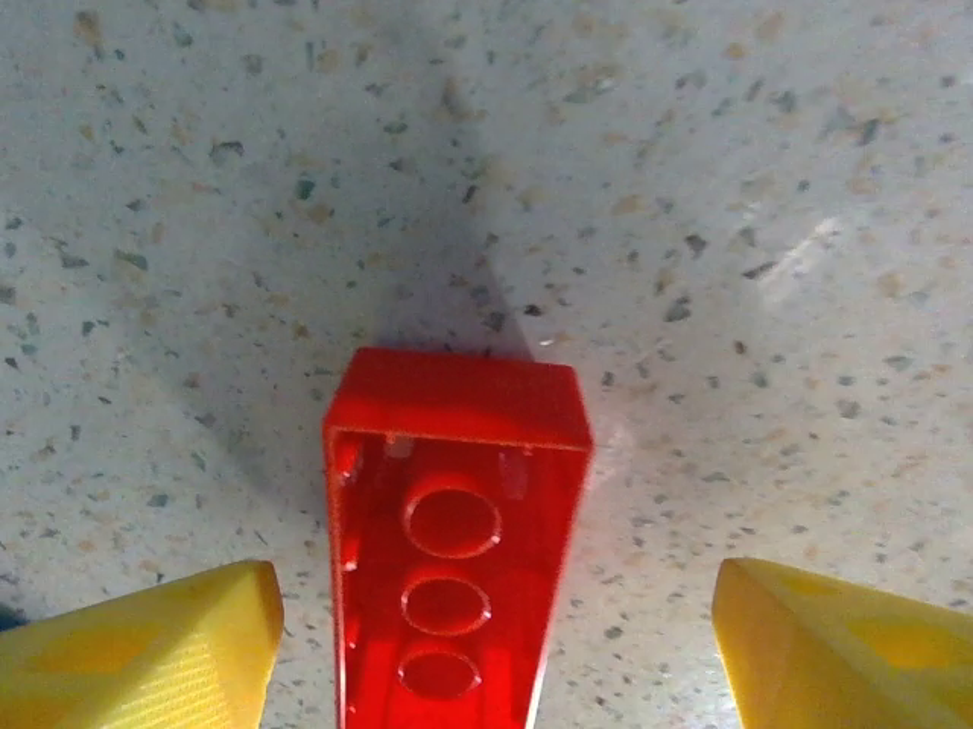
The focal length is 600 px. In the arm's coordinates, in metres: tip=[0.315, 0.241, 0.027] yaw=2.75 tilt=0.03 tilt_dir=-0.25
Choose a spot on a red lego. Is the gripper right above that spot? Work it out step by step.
Red lego: pixel (456, 547)
Where the gripper would land: (497, 591)
Error right in the image ≈ -0.006 m
Error up in the image ≈ 0.016 m
Image right, in the arm's axes = (cos(yaw), sin(yaw)) = (cos(2.75), sin(2.75)) = (-0.924, 0.382)
Image up, in the arm's axes = (-sin(yaw), cos(yaw)) = (-0.382, -0.924)
Move = error right × image right + error up × image up = -0.006 × (-0.924, 0.382) + 0.016 × (-0.382, -0.924) = (-0.001, -0.017) m
Target = tip + move = (0.315, 0.241) + (-0.001, -0.017) = (0.314, 0.224) m
Distance to move = √((-0.001)² + (-0.017)²) = 0.017 m
Lined up (within 0.02 m)? 0.017 < 0.02, so yes
